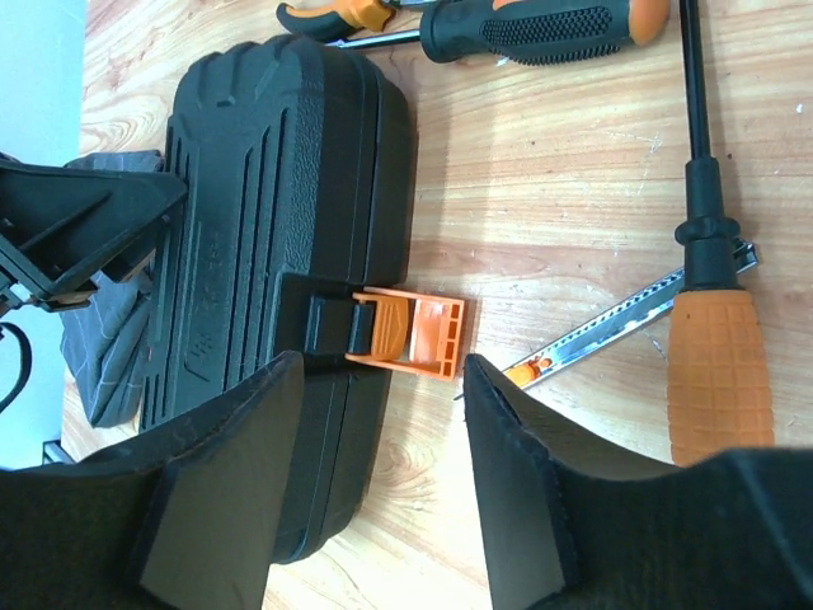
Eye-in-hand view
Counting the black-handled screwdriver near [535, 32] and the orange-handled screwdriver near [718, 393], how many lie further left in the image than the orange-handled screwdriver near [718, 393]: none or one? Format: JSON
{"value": "one"}
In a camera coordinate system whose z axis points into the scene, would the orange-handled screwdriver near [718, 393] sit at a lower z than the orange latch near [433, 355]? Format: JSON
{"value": "yes"}
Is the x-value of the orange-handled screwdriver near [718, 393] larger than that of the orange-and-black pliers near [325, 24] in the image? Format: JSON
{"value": "yes"}
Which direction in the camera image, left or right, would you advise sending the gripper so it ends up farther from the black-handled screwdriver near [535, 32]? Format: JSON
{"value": "left"}
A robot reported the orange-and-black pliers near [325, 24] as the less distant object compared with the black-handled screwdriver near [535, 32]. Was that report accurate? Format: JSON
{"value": "no"}
